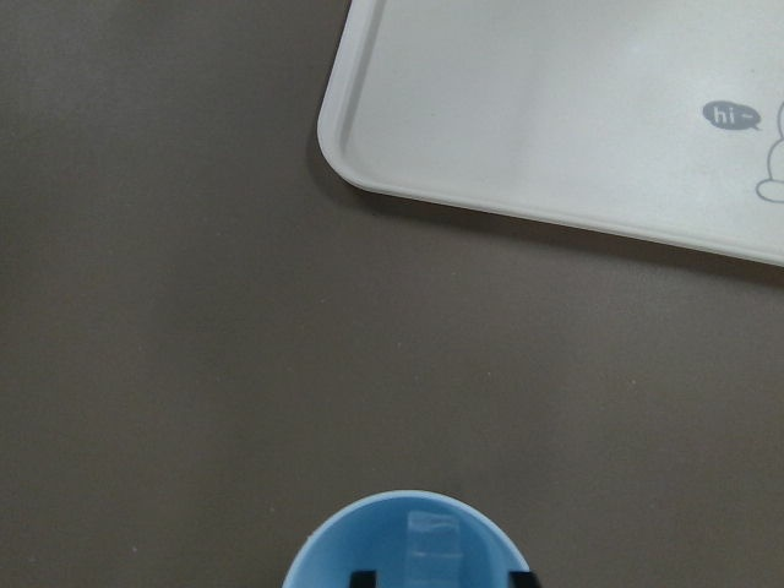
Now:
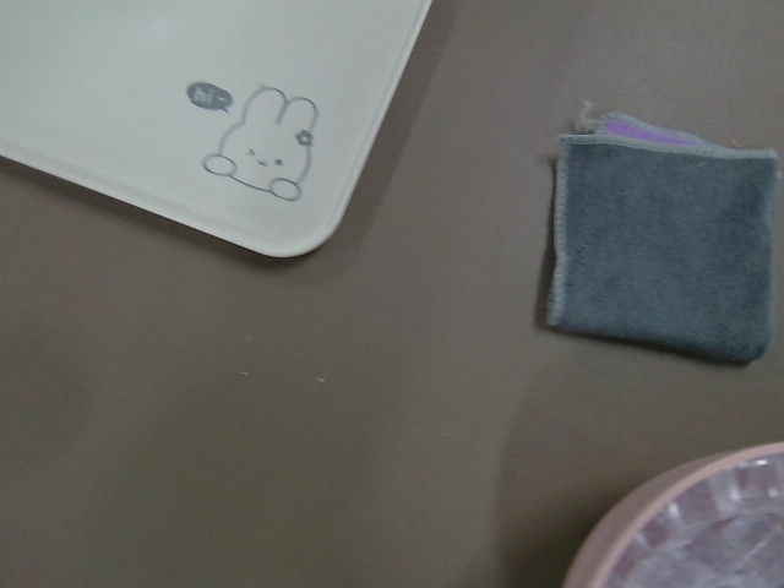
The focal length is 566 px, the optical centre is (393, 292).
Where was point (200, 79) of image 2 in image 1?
[713, 98]
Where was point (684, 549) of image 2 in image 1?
out of view
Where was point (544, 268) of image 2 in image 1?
out of view
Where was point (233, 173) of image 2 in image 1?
out of view
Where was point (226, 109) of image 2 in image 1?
[756, 127]
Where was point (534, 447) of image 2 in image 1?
out of view
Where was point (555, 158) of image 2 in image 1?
out of view
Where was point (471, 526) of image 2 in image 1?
out of view
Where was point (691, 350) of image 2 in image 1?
out of view
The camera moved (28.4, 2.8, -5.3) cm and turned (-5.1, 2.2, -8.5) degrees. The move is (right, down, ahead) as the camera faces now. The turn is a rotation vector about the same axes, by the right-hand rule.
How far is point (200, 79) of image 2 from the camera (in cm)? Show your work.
Same point in image 1: (713, 98)
Lens distortion: small
Corrected for the turn = (713, 98) rotated by (5.1, -2.2, 8.5) degrees = (723, 94)
Disparity in x = 723 - 200 = 523 px
Pixels from centre = 723 - 393 = 330 px
Depth = (focal length * move right - pixels from centre * move ahead) / disparity = (566 * 28.4 - 330 * (-5.3)) / 523 = (16074.4 - (-1749)) / 523 = 17823.4 / 523 = 34.1 cm
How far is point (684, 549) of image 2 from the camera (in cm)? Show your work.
Same point in image 1: out of view, so can't triangulate
Estimated depth: about 24.9 cm
